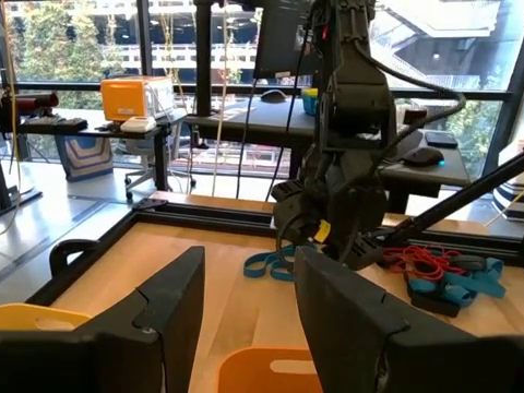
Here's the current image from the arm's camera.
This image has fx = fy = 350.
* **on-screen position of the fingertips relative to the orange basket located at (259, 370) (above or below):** Above.
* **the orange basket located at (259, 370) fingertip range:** 26.6 centimetres.
